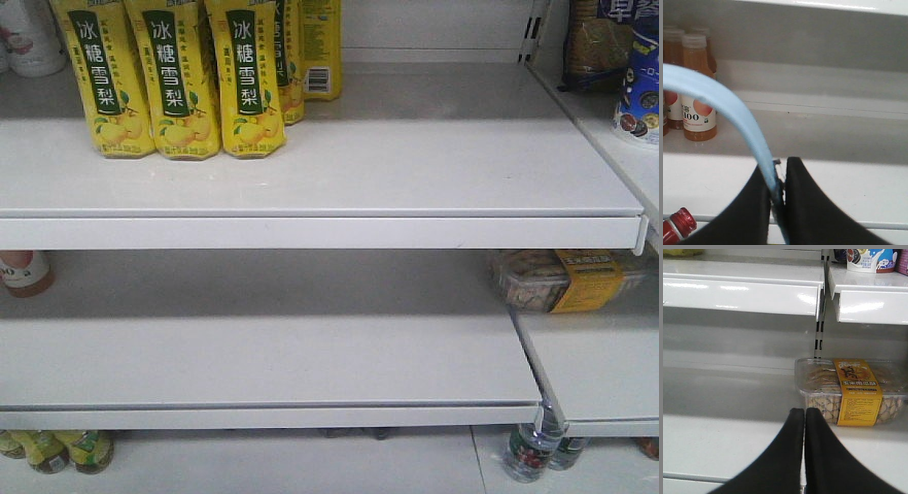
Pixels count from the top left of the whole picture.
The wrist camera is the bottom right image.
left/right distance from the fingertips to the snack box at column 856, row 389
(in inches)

right 3.8 inches

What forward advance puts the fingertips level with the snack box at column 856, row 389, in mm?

309 millimeters

